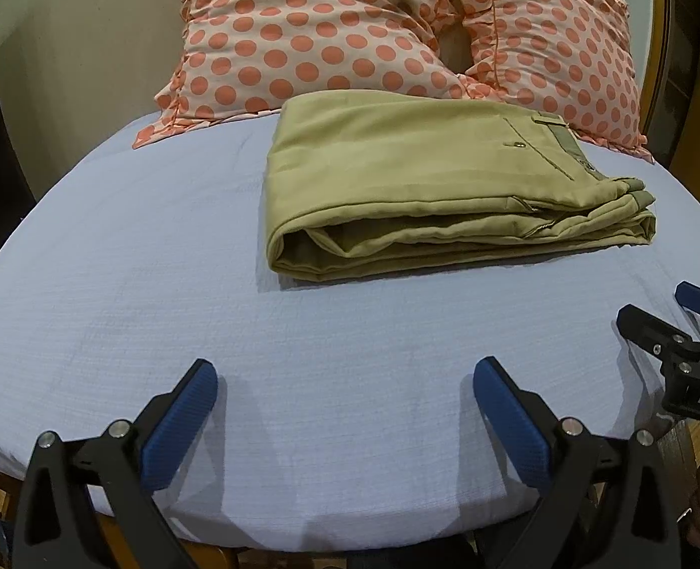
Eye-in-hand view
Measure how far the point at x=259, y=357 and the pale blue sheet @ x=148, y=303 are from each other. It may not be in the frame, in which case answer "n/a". approximately 75 mm
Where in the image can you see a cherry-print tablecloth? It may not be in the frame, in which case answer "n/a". n/a
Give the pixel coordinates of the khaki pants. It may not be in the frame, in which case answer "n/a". x=424, y=187
